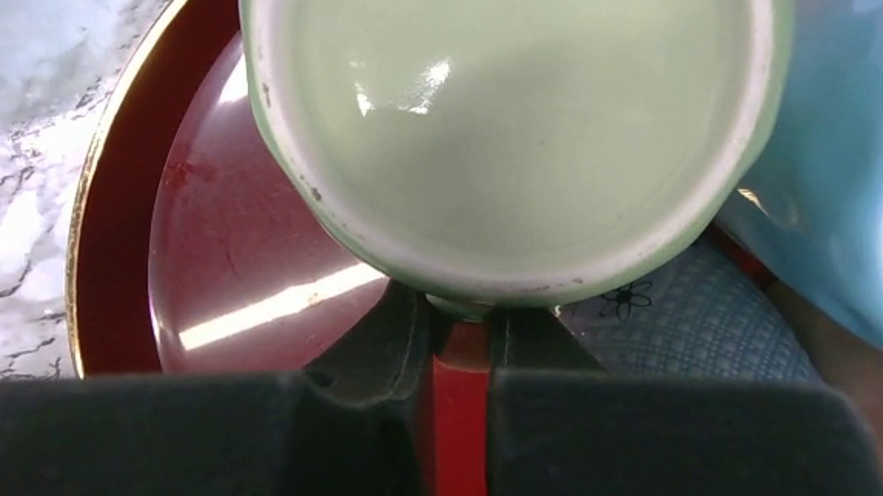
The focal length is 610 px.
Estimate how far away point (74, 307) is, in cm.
16.1
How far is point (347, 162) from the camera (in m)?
0.091
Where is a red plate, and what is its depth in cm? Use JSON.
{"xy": [201, 261], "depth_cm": 18.5}
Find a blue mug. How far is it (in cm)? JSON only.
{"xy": [860, 201], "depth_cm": 10.2}
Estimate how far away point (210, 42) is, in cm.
15.9
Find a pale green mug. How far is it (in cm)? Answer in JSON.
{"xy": [518, 19], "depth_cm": 8.7}
